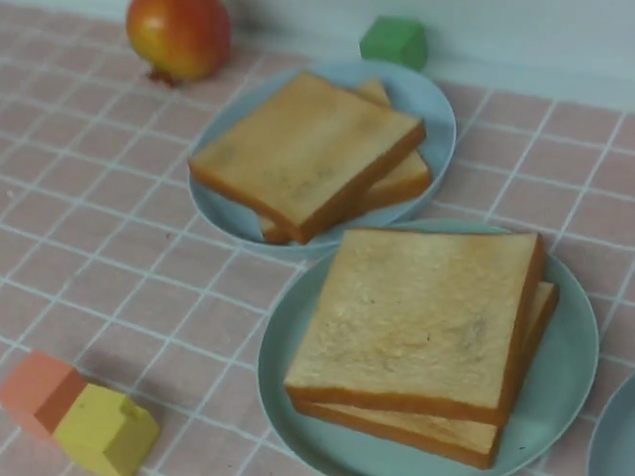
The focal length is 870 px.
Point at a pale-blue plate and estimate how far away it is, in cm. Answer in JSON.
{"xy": [416, 95], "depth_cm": 60.7}
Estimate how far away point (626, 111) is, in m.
0.575
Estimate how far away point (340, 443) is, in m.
0.462
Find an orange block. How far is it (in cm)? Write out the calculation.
Pixel: (39, 391)
Opposite edges: (18, 425), (58, 361)
Size in the image = sqrt((58 - 18)**2 + (425 - 361)**2) = 75 px
Actual size ~ 4.4 cm
Depth = focal length * actual size / size in the image = 870 * 4.4 / 75 = 51.0 cm
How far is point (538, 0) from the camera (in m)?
0.570
